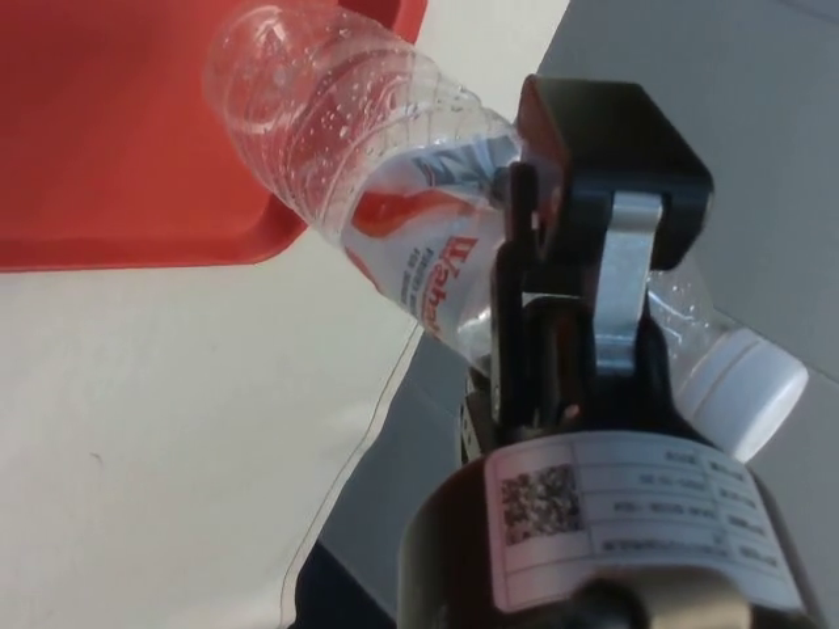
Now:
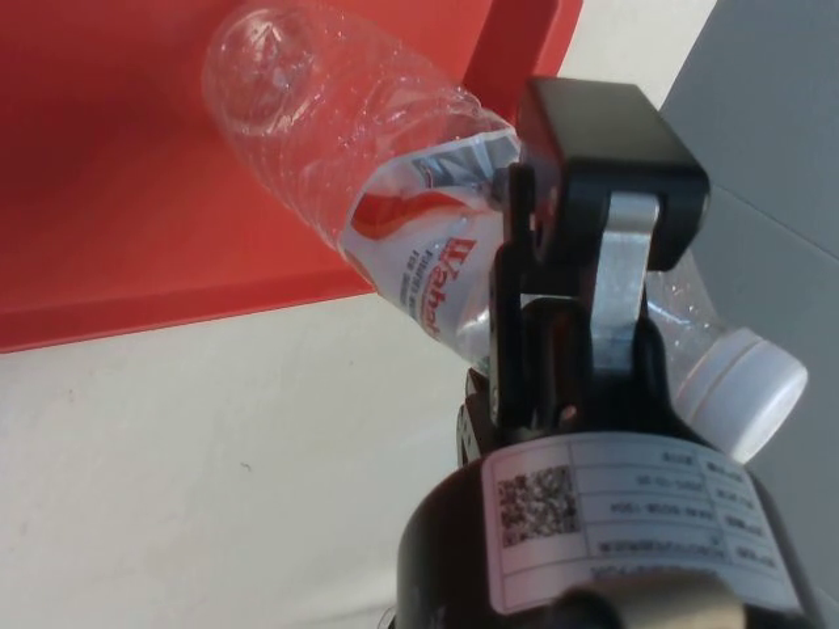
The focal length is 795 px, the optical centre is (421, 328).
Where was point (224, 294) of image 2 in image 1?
[74, 231]
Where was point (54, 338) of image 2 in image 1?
out of view
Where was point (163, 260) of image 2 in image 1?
[5, 180]
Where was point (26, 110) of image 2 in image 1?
out of view
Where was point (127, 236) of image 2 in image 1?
out of view
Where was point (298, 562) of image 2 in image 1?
[156, 569]
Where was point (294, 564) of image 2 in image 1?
[152, 570]
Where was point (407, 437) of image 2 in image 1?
[277, 432]
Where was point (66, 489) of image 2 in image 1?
out of view
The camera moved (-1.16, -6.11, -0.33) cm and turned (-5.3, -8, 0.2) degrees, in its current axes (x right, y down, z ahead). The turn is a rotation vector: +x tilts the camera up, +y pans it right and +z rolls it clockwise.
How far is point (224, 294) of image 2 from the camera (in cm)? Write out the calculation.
In image 1: (74, 231)
Lens distortion: small
With the camera's turn undone = (74, 231) rotated by (5.3, 8, -0.2) degrees = (195, 163)
Parallax in y = 163 - 294 = -131 px
Pixels from centre = 163 - 328 = -165 px
Depth = (focal length * move down - pixels from centre * move ahead) / parallax = (795 * (-6.11) - (-165) * (-0.33)) / (-131) = (-4857.45 - 54.45) / (-131) = -4911.9 / (-131) = 37.5 cm
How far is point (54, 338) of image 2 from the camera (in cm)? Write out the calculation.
In image 1: out of view, so can't triangulate
Depth by eye ~ 32.8 cm
